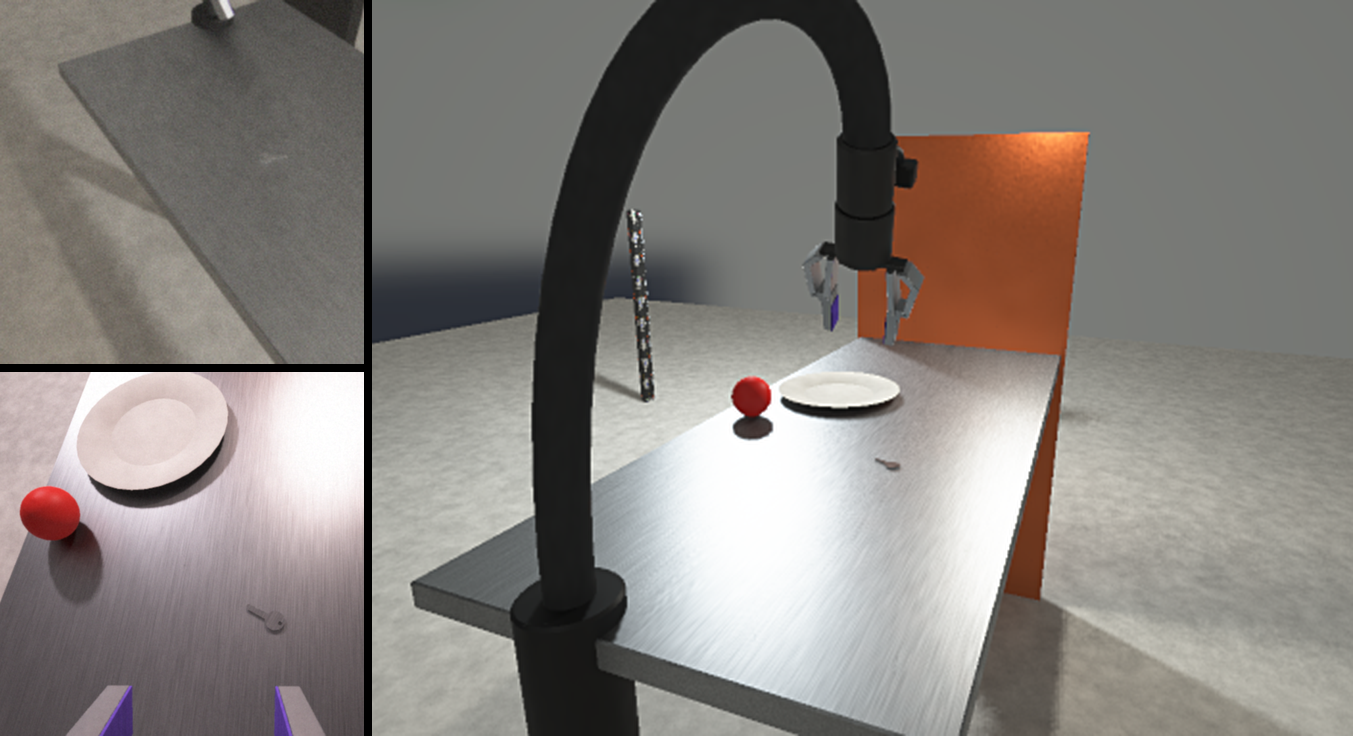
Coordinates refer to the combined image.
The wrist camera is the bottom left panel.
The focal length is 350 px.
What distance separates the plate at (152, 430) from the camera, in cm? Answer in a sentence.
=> From where the picture was taken, the plate at (152, 430) is about 52.7 cm away.
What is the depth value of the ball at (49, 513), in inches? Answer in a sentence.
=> The distance between the lens and the ball at (49, 513) is 17.1 in.
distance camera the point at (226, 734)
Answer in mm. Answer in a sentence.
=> Along the camera's viewing axis, the point at (226, 734) is 329 mm out.
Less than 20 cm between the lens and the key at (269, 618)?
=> No
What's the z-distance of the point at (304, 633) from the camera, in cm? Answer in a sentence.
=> The estimated depth of the point at (304, 633) from the camera is 34.5 cm.
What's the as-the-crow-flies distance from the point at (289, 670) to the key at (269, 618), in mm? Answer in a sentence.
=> Taking depth into account, the point at (289, 670) and the key at (269, 618) are 55 mm apart.
